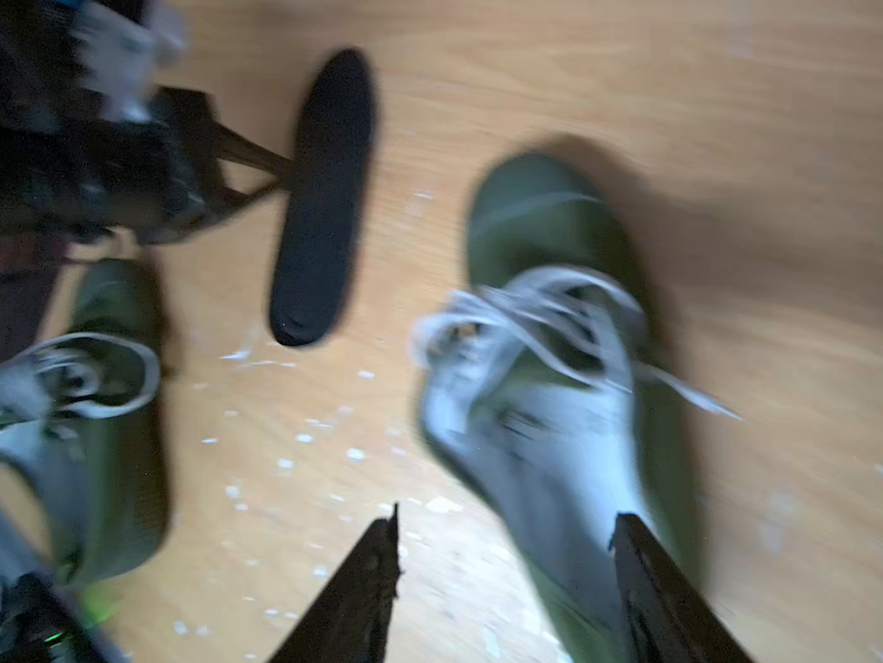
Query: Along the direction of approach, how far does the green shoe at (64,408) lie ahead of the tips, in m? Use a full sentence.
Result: Depth-wise, along the approach, the green shoe at (64,408) lies in front of the fingers by 0.205 m.
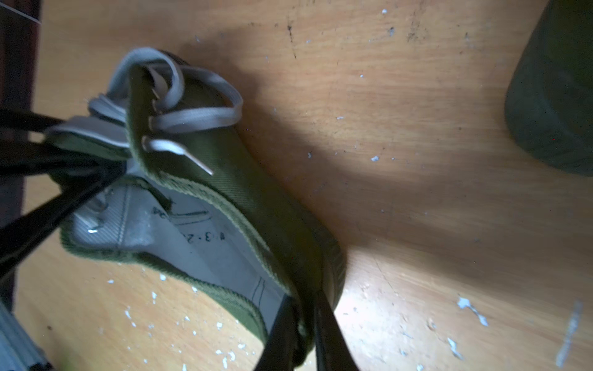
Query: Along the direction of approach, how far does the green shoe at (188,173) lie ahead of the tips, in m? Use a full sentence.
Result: Depth-wise, along the approach, the green shoe at (188,173) lies in front of the fingers by 0.043 m.
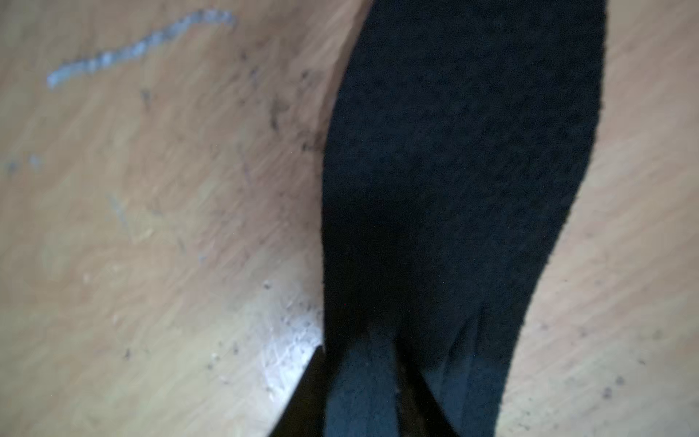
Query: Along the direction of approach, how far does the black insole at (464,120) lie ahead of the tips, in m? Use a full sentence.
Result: Depth-wise, along the approach, the black insole at (464,120) lies in front of the fingers by 0.019 m.
